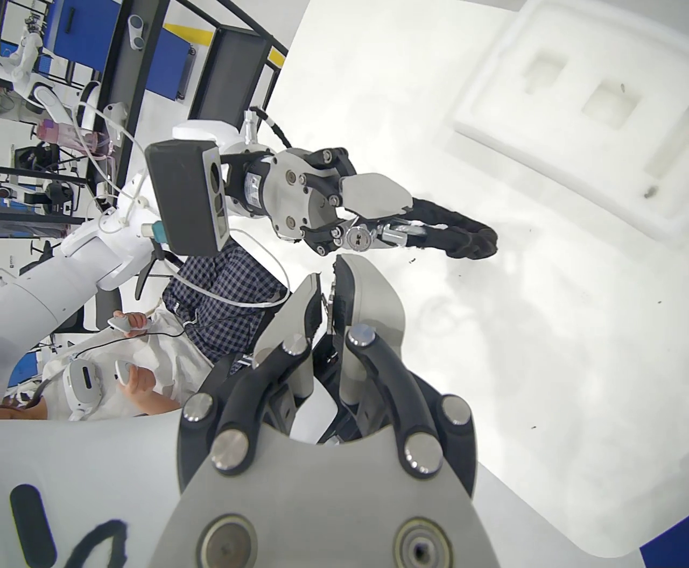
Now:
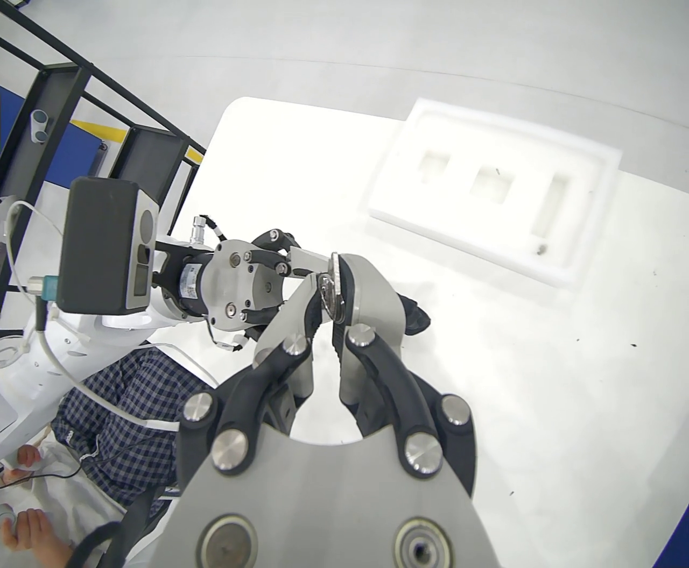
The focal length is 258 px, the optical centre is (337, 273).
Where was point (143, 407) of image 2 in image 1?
[230, 292]
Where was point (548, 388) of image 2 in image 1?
[607, 345]
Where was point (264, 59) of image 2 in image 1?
out of view
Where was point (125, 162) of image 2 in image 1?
[212, 67]
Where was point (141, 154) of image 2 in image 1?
[227, 58]
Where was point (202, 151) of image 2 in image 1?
[284, 52]
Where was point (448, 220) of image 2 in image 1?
[545, 143]
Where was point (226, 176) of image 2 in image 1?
[306, 80]
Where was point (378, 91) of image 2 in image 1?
out of view
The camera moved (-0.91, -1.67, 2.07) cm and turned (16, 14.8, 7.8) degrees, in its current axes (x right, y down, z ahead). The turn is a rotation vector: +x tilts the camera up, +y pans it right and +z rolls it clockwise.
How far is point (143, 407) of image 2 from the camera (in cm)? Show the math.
Same point in image 1: (230, 292)
Lens distortion: too large to triangulate
Depth ≈ 60.4 cm
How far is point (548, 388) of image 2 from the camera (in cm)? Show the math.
Same point in image 1: (607, 345)
Lens distortion: too large to triangulate
Depth ≈ 34.0 cm
